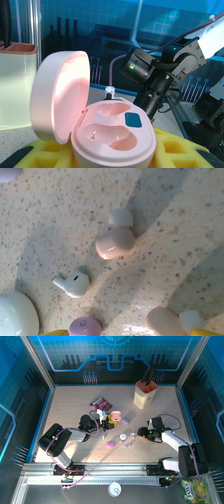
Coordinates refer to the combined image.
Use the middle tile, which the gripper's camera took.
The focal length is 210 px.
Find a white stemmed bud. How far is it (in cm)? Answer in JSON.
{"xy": [73, 284], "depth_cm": 12.6}
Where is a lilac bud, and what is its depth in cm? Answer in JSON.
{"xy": [86, 329], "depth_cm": 12.7}
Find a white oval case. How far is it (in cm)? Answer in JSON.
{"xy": [14, 316], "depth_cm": 15.9}
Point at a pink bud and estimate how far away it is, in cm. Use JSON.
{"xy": [114, 242], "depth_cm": 10.1}
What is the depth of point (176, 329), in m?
0.100
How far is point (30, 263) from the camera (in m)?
0.166
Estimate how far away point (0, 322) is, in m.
0.167
